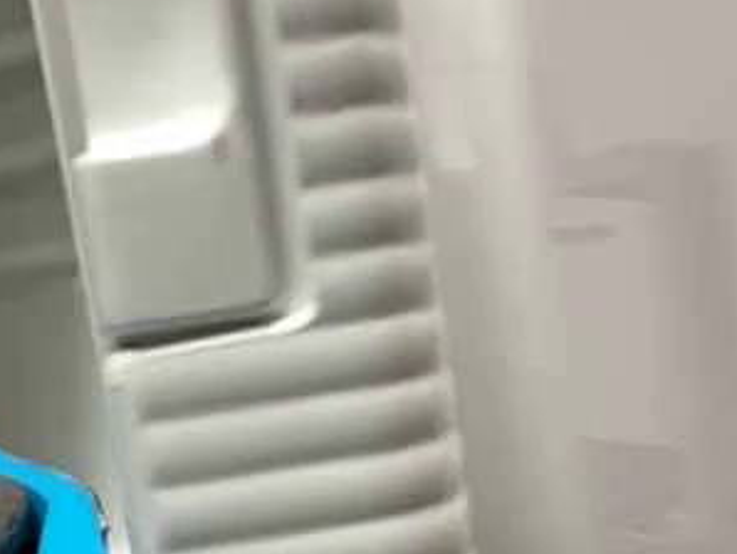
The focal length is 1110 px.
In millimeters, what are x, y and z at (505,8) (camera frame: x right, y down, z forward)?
(38, -75, 328)

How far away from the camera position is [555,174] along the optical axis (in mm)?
329

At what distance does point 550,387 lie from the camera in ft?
1.10

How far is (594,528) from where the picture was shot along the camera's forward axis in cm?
33.6

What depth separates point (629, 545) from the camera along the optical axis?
0.34 metres

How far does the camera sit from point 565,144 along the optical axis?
33.1 cm

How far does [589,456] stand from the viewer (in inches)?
13.21

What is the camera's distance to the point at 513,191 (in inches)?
13.06

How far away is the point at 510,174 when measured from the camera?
33.1 centimetres

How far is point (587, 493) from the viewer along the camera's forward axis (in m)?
0.34
